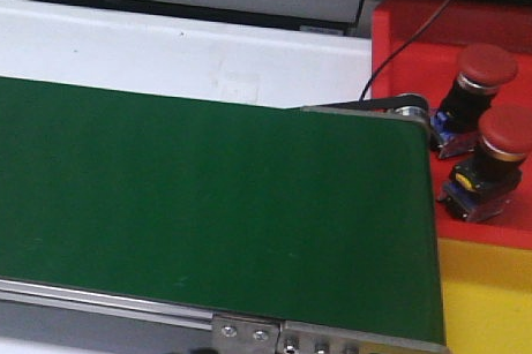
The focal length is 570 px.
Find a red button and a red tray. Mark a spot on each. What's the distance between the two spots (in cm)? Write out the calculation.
Red button: at (488, 65), depth ≈ 37.2 cm
Red tray: at (527, 30), depth ≈ 47.9 cm
Gap across the image ≈ 10.9 cm
Depth gap = 47.9 − 37.2 = 10.7 cm
Distance = √(gap across the image² + depth gap²) = √(10.9² + 10.7²) = 15.3 cm
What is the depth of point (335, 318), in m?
0.27
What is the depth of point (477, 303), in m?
0.35
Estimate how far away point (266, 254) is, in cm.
29.7
